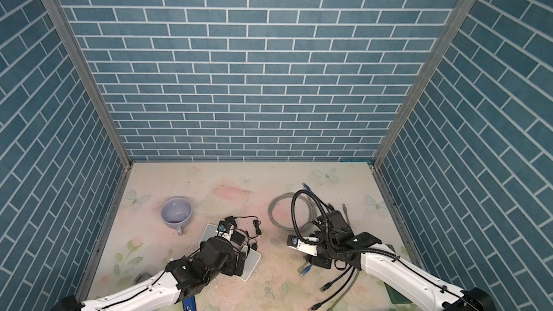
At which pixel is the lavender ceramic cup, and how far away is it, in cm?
(175, 212), 102.8 cm
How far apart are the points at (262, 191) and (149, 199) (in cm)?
47.9
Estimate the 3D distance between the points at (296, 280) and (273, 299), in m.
0.103
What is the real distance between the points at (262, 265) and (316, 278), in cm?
18.8
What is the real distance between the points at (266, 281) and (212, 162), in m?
0.625
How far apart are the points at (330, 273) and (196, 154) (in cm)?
77.3
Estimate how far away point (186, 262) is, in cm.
62.6
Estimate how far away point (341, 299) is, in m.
0.844
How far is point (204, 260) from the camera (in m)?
0.620
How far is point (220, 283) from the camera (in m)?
0.875
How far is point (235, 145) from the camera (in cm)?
120.8
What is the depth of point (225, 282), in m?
0.877
